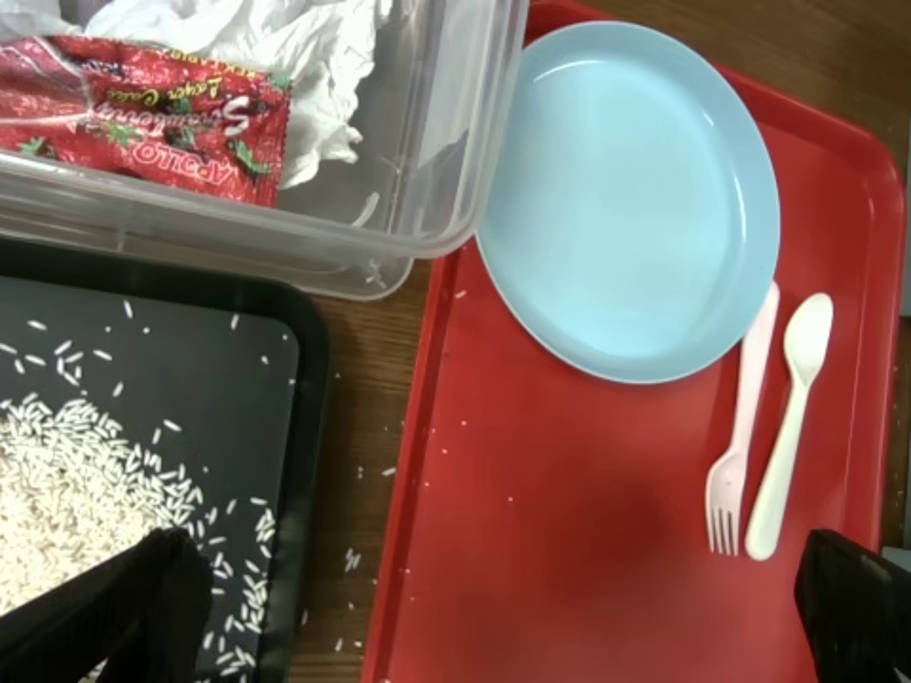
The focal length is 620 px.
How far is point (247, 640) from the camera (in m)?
0.251
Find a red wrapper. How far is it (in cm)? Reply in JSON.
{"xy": [164, 116], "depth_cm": 22.0}
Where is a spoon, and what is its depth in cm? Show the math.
Pixel: (809, 331)
Edges: (762, 561), (815, 295)
Size in pixels = √((815 - 762)² + (561 - 295)²) = 271 px
Physical size ≈ 15.7 cm
Depth = focal length × physical size / size in pixels = 620 × 15.7 / 271 = 35.9 cm
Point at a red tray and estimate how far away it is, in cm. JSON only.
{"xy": [555, 581], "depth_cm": 30.6}
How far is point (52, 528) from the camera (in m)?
0.229
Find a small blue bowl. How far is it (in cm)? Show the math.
Pixel: (631, 230)
Edges: (596, 374), (677, 42)
Size in pixels = √((677 - 596)² + (374 - 42)²) = 342 px
Physical size ≈ 18.2 cm
Depth = focal length × physical size / size in pixels = 620 × 18.2 / 342 = 33.0 cm
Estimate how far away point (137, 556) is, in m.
0.080
